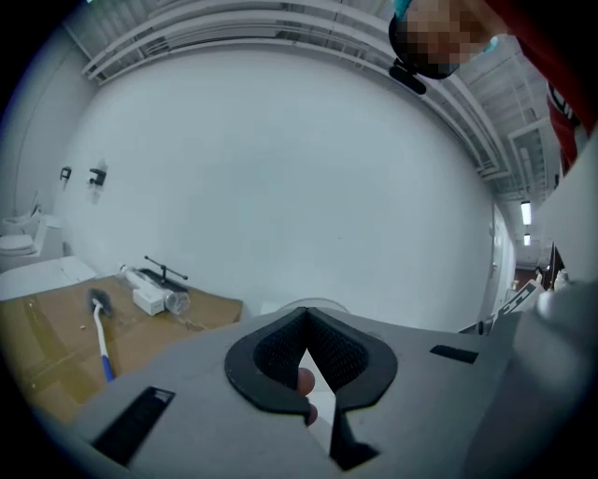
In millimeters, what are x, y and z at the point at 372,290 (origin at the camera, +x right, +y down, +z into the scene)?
(384, 286, 701)

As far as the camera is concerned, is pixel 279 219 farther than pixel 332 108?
No

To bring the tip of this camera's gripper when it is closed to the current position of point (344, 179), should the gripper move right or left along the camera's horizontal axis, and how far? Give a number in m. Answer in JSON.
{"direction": "right", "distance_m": 0.214}

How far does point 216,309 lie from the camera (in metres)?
0.477

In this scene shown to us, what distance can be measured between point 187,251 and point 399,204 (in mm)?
1181

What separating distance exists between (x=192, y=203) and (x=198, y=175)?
0.146 metres

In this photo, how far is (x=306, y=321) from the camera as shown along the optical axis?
9.9 centimetres

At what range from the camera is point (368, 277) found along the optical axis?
699 mm

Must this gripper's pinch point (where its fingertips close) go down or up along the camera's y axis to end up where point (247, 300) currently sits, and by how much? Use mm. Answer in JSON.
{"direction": "down", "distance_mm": 237}

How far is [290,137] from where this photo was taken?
25.90 inches

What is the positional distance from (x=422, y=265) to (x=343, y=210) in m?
0.686

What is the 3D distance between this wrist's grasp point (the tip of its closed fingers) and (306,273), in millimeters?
549

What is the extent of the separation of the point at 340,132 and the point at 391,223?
0.612 metres

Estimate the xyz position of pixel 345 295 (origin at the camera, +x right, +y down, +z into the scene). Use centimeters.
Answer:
(22.0, 29.1, 67.6)

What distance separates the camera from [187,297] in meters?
0.440

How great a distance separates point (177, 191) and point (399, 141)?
1.434 meters

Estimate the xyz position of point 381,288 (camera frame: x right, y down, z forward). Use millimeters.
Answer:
(448, 284, 711)

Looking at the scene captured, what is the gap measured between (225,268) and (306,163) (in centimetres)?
64.1

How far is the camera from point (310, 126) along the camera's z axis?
2.231ft

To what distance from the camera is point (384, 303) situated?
0.712m

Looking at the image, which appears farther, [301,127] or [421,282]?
[421,282]

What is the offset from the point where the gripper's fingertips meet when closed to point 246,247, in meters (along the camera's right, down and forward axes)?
(-0.259, -0.012, 0.498)

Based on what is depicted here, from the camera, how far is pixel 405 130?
0.810 meters

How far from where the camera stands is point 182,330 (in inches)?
11.95
